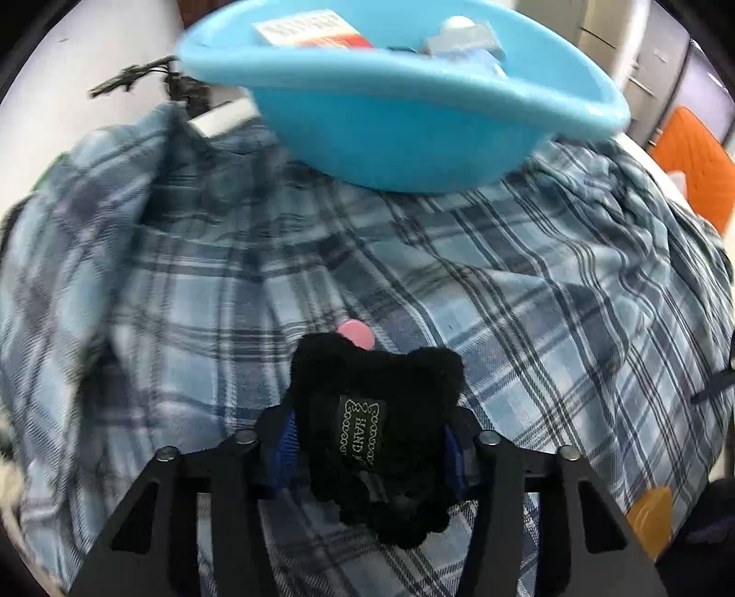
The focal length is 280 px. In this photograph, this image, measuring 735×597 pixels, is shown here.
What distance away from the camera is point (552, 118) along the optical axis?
6.0 cm

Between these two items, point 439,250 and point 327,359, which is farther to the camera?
point 439,250

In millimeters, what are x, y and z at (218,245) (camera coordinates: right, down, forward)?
(-77, -33, 129)

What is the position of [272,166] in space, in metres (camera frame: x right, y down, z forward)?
(-0.070, -0.106, 0.182)

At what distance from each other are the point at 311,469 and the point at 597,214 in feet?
0.870

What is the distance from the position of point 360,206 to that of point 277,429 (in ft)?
0.439

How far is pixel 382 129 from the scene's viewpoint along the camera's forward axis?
0.095 metres

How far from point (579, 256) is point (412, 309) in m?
0.126

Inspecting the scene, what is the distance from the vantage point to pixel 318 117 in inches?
3.80

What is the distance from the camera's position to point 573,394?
114 millimetres

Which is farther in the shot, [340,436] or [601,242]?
[601,242]

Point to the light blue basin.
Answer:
[394,123]

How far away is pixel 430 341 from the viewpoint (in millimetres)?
125

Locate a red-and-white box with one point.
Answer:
[312, 30]

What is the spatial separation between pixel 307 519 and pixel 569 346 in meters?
0.151

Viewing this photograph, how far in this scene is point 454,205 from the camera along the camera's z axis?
0.167 metres

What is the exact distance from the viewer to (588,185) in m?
0.171

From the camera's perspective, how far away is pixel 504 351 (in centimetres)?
12.5

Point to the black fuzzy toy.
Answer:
(377, 413)

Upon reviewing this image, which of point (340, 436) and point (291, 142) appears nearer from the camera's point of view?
point (340, 436)
